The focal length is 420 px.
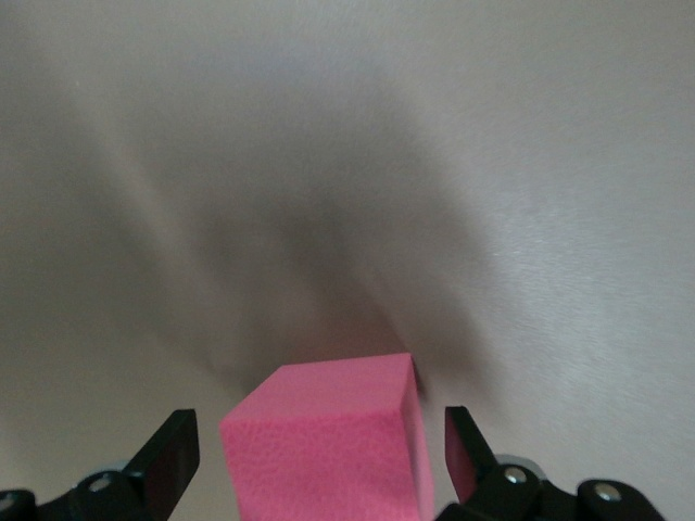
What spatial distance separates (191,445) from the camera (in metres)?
0.143

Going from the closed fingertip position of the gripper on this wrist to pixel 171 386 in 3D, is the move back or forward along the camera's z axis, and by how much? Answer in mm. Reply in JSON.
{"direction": "forward", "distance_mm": 36}

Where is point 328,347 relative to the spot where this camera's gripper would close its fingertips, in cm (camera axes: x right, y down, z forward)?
(0.1, -2.3, 1.9)

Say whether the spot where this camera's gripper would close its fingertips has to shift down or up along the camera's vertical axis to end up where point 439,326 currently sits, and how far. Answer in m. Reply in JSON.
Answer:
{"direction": "up", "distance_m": 0.034}

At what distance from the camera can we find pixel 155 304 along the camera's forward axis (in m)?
0.198

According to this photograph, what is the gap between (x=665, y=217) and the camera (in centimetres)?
15.3

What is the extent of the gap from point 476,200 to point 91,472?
23.0 cm

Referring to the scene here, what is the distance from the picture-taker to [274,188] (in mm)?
182

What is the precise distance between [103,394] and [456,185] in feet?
0.642

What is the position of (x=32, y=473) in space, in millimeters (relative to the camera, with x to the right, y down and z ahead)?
(-168, 112, 220)

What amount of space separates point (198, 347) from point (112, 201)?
8.1 centimetres

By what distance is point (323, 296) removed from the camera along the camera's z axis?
18.1cm

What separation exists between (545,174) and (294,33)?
0.118m

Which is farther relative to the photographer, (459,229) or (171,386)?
(171,386)

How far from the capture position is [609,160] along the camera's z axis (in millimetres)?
155

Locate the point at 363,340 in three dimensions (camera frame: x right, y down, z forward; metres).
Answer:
(0.006, 0.033, 0.179)

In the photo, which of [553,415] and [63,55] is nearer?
[553,415]

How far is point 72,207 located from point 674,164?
259mm

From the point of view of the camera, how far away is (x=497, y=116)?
0.162 metres

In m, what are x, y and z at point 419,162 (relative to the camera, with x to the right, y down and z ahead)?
(0.028, -0.040, 0.169)

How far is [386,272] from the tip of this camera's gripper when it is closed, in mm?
62

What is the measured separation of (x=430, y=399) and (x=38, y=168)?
0.217 metres

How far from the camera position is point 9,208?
0.211m

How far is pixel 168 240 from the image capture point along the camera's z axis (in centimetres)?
19.4

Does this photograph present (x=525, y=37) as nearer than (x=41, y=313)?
Yes
